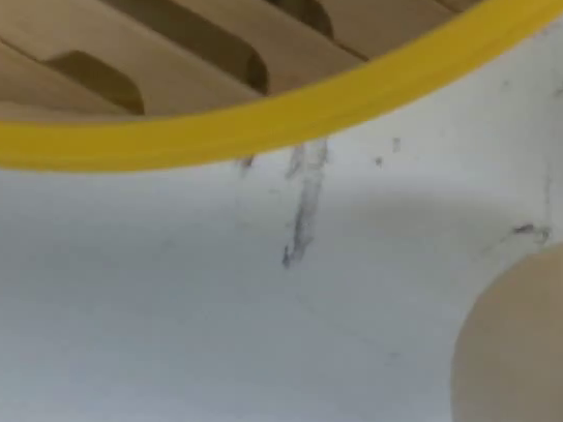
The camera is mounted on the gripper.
Point (69, 23) is at a depth of 16 centimeters.
Point (263, 389) is at a depth of 19 centimeters.
Measured from the camera, point (260, 393) is 19 centimeters away.
Point (376, 242) lies at roughly 19 centimeters from the camera.
The camera sees point (305, 222) at a depth of 19 centimeters.
Point (83, 218) sits 20 centimeters from the camera.
The z-distance from the camera to point (389, 303) is 19 centimeters.
